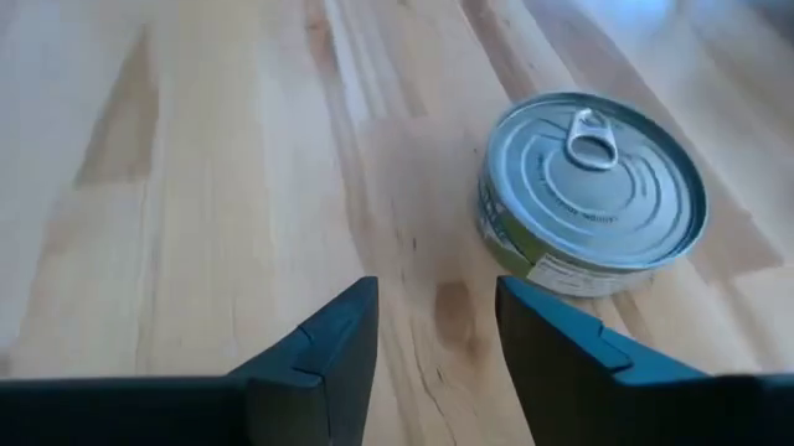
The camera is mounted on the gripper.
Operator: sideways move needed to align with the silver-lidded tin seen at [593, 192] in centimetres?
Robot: 5.9 centimetres to the right
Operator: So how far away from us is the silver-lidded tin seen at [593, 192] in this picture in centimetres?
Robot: 14.8 centimetres
